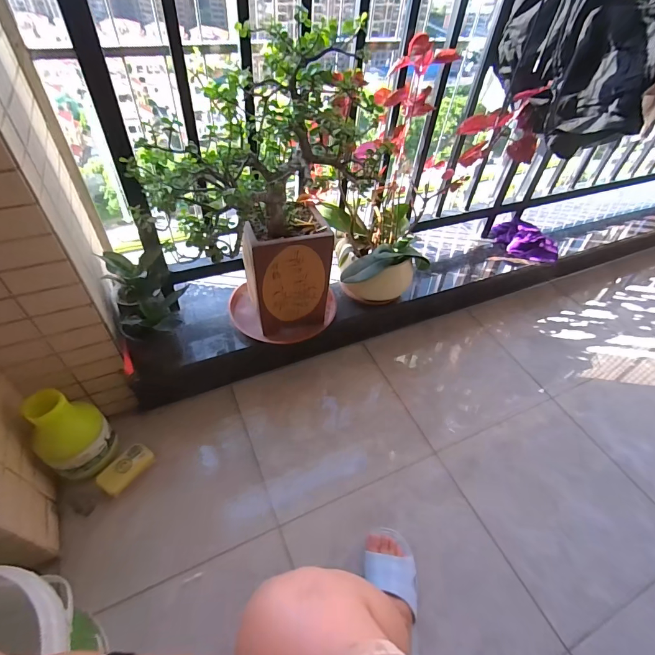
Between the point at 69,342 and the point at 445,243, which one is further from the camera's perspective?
the point at 445,243

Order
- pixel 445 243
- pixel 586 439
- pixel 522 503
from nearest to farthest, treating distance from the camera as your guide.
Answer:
1. pixel 522 503
2. pixel 586 439
3. pixel 445 243

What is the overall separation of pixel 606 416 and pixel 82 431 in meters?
1.302

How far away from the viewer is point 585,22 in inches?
27.68

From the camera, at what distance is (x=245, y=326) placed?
966 millimetres

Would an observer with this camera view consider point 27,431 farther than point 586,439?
No

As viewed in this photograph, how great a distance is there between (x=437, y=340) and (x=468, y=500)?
48.3 centimetres

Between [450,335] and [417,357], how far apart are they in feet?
0.536

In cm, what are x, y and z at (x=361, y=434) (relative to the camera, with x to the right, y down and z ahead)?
(8.6, 26.8, 93.2)

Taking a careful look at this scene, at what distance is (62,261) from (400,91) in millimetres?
747

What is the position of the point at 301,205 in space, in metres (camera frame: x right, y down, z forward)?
(-0.061, -0.287, 0.876)

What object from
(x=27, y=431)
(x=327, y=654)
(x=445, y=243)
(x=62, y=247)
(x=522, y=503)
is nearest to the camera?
(x=327, y=654)

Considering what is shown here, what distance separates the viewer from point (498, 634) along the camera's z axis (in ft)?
2.171

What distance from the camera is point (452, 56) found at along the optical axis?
0.781 m

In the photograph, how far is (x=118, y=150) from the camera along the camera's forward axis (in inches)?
26.45

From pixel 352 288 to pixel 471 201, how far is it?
23.41 inches

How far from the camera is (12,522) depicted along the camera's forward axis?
24.16 inches

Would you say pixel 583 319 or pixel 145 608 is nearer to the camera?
pixel 145 608

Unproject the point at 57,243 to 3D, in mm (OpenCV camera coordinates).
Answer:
(-426, -133, 587)

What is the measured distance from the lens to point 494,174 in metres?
1.204

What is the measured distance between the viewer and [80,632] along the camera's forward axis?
0.618 meters

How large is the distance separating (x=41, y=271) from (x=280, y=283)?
425 millimetres

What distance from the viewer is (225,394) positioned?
0.995 meters
